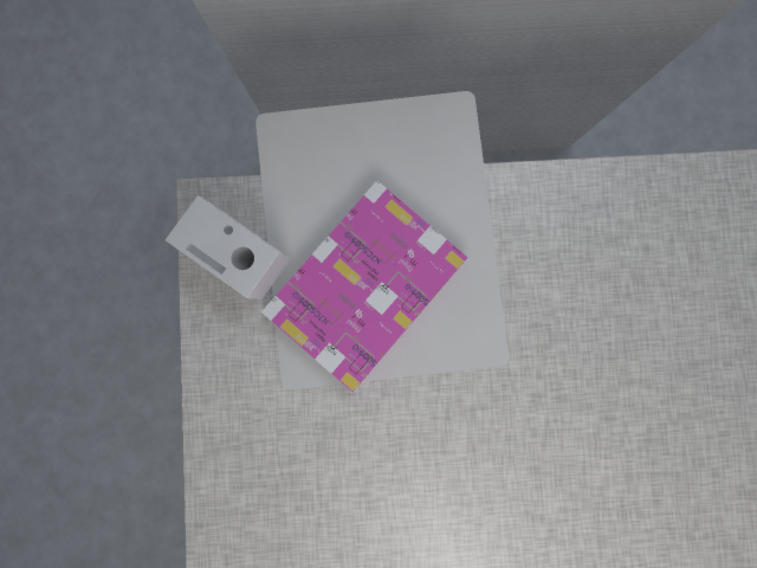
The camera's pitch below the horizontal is 87 deg.
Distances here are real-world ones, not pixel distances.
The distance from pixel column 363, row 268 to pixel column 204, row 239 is 21 cm.
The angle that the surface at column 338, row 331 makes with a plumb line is 90 deg.
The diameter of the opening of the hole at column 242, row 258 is 3 cm.
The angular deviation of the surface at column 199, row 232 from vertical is 90 deg.
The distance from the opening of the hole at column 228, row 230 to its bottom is 1 cm.
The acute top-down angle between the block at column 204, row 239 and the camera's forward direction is 55 deg.
